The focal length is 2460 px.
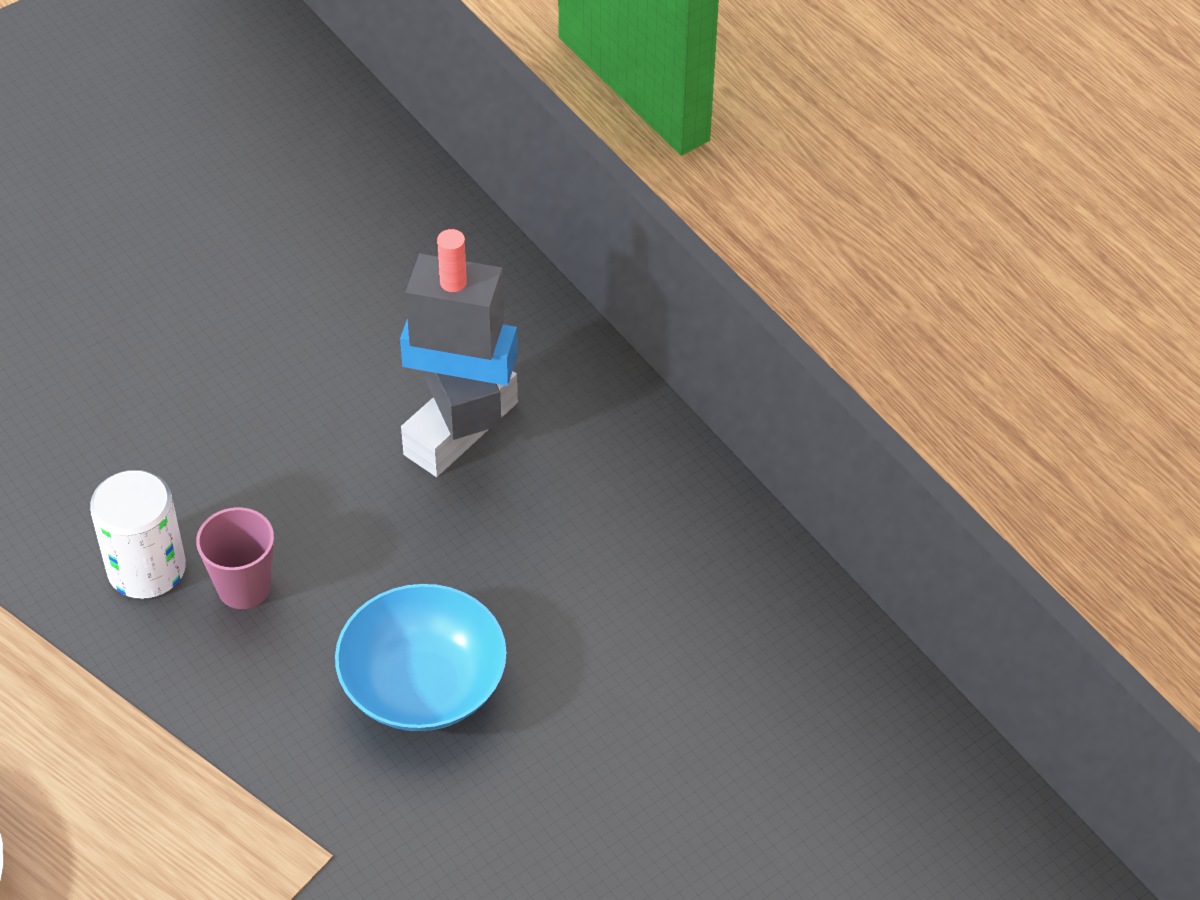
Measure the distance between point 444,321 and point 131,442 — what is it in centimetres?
36.6

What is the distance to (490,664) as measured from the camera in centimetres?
223.6

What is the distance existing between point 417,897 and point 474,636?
25.9 centimetres

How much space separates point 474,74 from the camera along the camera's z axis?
2.510 metres

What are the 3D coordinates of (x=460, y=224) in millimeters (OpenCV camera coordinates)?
(-148, -239, 2603)

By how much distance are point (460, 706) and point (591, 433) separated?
343 millimetres

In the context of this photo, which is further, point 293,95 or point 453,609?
point 293,95

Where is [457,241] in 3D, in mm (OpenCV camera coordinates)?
(-129, -188, 2217)

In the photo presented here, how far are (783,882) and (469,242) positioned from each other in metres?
0.805

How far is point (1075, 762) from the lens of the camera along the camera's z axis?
2131mm

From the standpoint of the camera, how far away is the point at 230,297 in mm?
2537

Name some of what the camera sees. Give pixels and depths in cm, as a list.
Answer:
- can (138, 534): 222.3 cm
- cylinder (452, 260): 222.3 cm

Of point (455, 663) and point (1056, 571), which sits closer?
point (455, 663)

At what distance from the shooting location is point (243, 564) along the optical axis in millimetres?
2324

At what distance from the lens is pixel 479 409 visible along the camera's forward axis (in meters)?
2.346

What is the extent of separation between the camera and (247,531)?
2292 mm

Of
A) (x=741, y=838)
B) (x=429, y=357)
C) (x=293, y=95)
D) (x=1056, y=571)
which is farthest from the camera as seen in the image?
(x=1056, y=571)

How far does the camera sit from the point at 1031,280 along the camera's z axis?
3.708 meters
